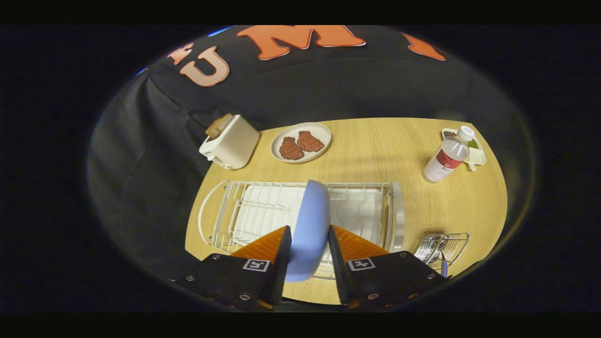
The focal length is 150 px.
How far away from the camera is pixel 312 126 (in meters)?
0.469

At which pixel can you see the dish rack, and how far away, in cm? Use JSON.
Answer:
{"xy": [263, 206], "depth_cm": 40.4}

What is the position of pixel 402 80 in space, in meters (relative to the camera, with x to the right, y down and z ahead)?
(0.285, -0.315, 0.293)

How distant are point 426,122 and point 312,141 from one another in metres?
0.389

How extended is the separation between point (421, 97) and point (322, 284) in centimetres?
66.2

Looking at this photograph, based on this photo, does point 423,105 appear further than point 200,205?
No

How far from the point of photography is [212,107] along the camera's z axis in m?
0.531

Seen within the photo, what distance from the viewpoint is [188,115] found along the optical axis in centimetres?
57.1

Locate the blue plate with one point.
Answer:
(310, 225)

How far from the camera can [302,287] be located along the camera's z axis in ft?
0.888

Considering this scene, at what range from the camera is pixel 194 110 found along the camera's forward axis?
542 mm

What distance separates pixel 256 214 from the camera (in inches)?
15.70

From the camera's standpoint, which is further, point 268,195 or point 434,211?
point 268,195

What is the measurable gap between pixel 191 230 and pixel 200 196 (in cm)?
17.3

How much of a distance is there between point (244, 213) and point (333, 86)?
51.2cm

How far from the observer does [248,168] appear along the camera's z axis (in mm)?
500

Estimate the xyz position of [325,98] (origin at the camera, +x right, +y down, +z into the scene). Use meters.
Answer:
(0.066, -0.284, 0.439)

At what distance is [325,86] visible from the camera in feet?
1.285
